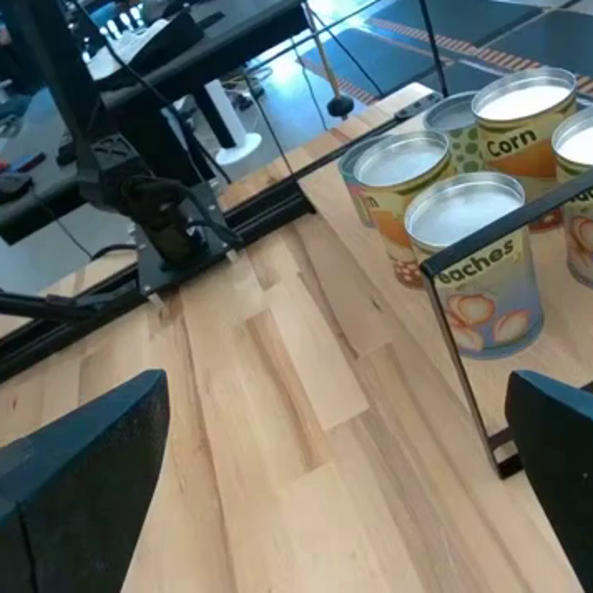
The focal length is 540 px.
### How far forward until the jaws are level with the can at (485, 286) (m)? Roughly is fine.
Around 0.19 m forward.

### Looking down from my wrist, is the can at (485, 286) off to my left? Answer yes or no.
no

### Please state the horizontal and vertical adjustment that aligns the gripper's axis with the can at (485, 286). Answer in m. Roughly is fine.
It's 0.10 m right and 0.05 m down.

